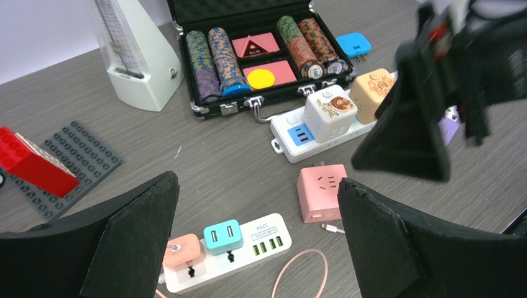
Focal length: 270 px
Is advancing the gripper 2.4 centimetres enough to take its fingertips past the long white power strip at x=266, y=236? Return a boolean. false
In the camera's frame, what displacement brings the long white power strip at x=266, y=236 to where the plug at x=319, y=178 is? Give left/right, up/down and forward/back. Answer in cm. right: 6.9 centimetres, then up: 7.2 centimetres, then forward: 1.0 centimetres
